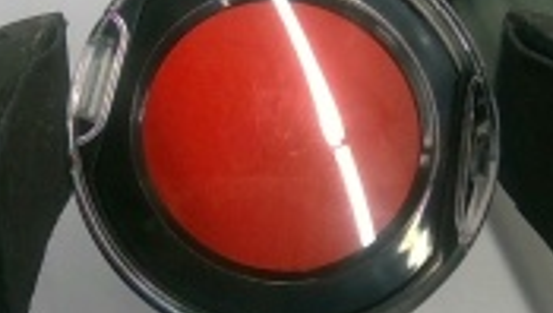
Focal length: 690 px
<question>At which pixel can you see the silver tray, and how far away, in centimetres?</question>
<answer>I can't see the silver tray here.</answer>
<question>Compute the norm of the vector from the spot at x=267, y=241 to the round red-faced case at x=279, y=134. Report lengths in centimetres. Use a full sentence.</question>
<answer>As the crow flies, the spot at x=267, y=241 to the round red-faced case at x=279, y=134 is 1.3 cm.</answer>
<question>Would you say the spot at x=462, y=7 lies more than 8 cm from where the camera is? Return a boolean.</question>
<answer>true</answer>
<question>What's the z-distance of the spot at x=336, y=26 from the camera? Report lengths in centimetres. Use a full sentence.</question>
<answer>From the lens, the spot at x=336, y=26 is about 9.0 cm away.</answer>
